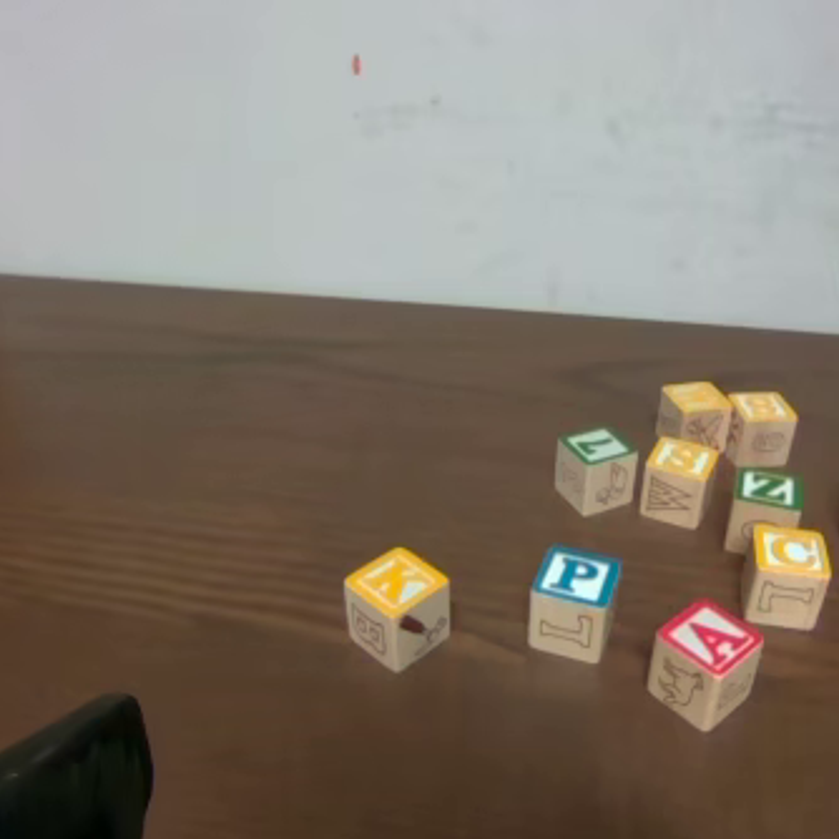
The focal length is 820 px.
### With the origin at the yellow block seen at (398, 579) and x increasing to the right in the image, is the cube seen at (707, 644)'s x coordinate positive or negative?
positive

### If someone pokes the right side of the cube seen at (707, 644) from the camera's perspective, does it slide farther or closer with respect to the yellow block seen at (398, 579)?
closer

